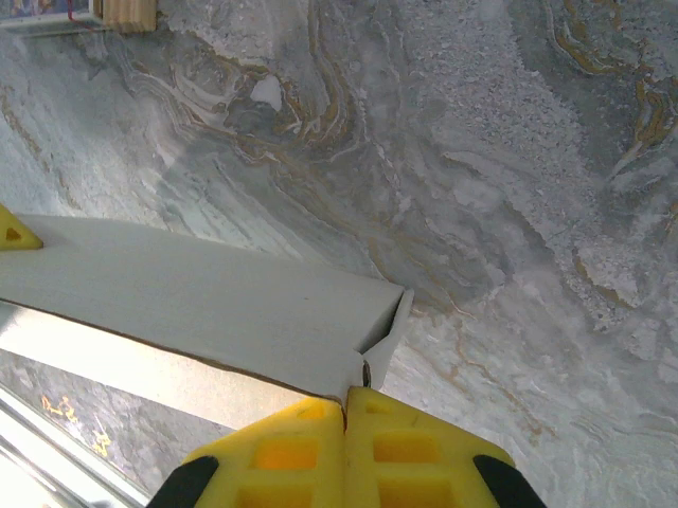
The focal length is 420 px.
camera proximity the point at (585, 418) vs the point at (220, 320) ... the point at (220, 320)
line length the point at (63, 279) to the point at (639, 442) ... 264mm
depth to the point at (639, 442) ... 205mm
